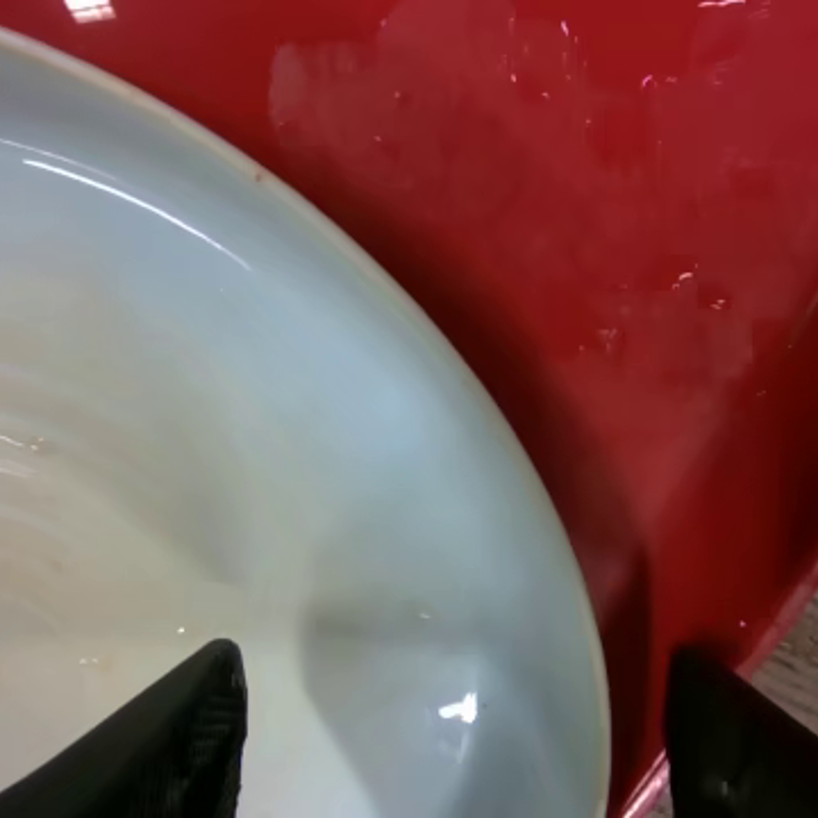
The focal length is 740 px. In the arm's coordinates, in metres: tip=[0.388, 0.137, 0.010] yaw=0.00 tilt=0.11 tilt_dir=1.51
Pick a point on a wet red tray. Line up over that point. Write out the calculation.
Wet red tray: at (725, 207)
Spot straight below the gripper: (453, 623)
Offset right in the picture ≈ 0.034 m
Offset up in the picture ≈ 0.058 m
Picture right, in the arm's axes = (cos(yaw), sin(yaw)) = (cos(0.00), sin(0.00)) = (1.000, 0.000)
Picture up, in the arm's axes = (-sin(yaw), cos(yaw)) = (0.000, 1.000)
Move = offset right × picture right + offset up × picture up = 0.034 × (1.000, 0.000) + 0.058 × (0.000, 1.000) = (0.034, 0.058) m
New position = tip + move = (0.388, 0.137) + (0.034, 0.058) = (0.422, 0.195) m
Length of the move = √(0.034² + 0.058²) = 0.067 m
Lined up before moving (within 0.02 m)? 0.067 ≥ 0.02, so no
